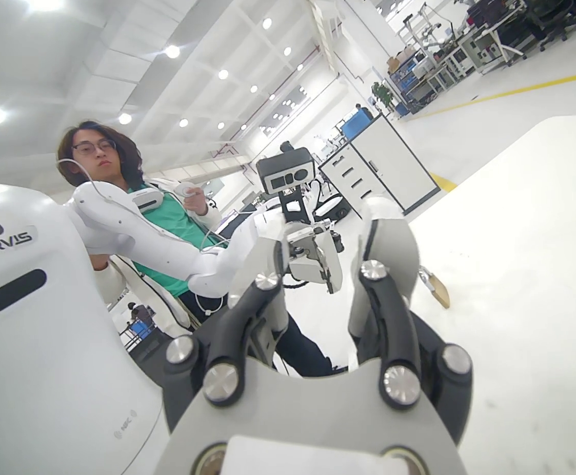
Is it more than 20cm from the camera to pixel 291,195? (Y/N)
Y
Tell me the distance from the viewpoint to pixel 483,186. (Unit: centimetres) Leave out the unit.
46.8
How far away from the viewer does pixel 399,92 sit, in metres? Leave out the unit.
5.347
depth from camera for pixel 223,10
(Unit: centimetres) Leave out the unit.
337.9
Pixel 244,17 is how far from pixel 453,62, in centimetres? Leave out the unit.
469.9
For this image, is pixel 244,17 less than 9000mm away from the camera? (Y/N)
Y
